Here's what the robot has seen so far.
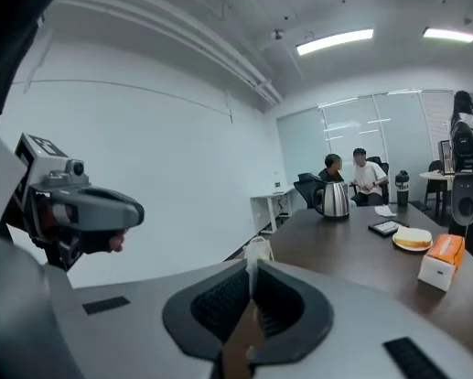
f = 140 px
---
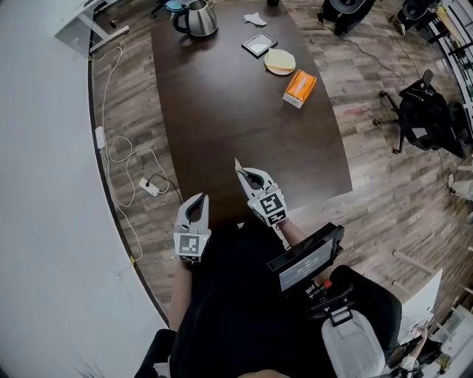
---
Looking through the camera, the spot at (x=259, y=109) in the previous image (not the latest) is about 3.01 m away.
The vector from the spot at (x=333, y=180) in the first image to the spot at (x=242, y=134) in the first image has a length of 1.68 m.
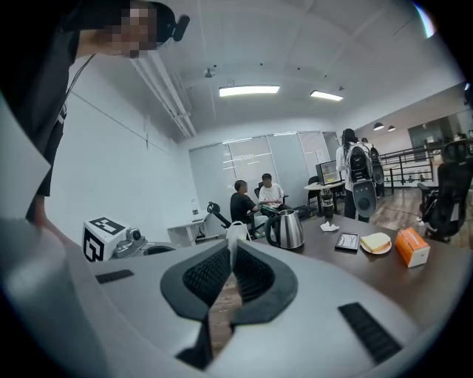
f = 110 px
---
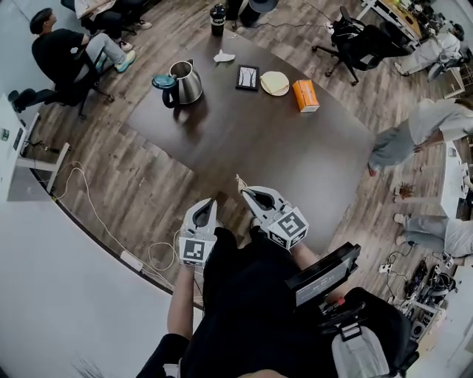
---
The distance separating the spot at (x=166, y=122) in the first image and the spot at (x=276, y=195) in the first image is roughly 1.74 m.
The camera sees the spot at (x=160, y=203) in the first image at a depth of 1.26 m.
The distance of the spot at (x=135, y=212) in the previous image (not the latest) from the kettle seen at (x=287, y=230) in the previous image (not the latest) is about 1.46 m.
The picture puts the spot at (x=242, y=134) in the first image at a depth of 2.37 m.
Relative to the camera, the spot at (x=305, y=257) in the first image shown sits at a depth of 0.42 m.
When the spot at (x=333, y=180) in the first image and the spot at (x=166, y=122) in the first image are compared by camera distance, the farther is the spot at (x=333, y=180) in the first image.
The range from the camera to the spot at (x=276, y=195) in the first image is 2.07 m.
